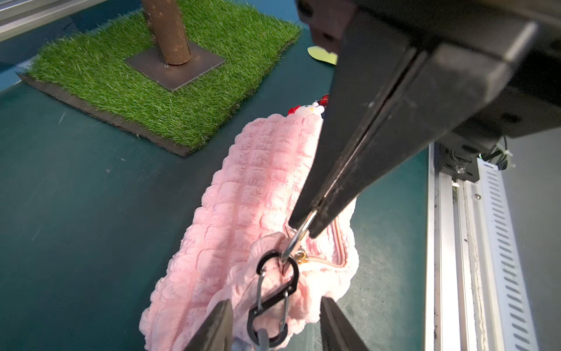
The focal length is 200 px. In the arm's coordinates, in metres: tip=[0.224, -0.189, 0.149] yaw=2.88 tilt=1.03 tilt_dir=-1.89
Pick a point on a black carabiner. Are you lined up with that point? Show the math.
Black carabiner: pixel (281, 294)
Going straight down, the gripper lands at: (276, 298)
Offset right in the picture: about 0.003 m
Offset up in the picture: about 0.002 m
Picture right, in the arm's axes = (cos(yaw), sin(yaw)) = (cos(2.88), sin(2.88)) = (-0.966, 0.259)
Picture up, in the arm's axes = (-sin(yaw), cos(yaw)) = (-0.259, -0.966)
Move = offset right * picture right + offset up * picture up = 0.003 * (-0.966, 0.259) + 0.002 * (-0.259, -0.966) = (-0.003, -0.001) m
Goal = tip + move = (0.224, -0.189) + (-0.003, -0.001) = (0.221, -0.190) m
Distance to move = sqrt((-0.003)^2 + (-0.001)^2) = 0.003 m
Lined up (within 0.02 m)? 0.003 < 0.02, so yes
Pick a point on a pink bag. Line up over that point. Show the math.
Pink bag: pixel (238, 227)
Going straight down, the gripper lands at: (276, 298)
Offset right in the picture: about -0.028 m
Offset up in the picture: about 0.054 m
Picture right, in the arm's axes = (cos(yaw), sin(yaw)) = (cos(2.88), sin(2.88)) = (-0.966, 0.259)
Picture up, in the arm's axes = (-sin(yaw), cos(yaw)) = (-0.259, -0.966)
Move = offset right * picture right + offset up * picture up = -0.028 * (-0.966, 0.259) + 0.054 * (-0.259, -0.966) = (0.013, -0.059) m
Goal = tip + move = (0.224, -0.189) + (0.013, -0.059) = (0.237, -0.248) m
Distance to move = sqrt(0.013^2 + (-0.059)^2) = 0.060 m
Lined up before moving (within 0.02 m)? 0.060 >= 0.02, so no
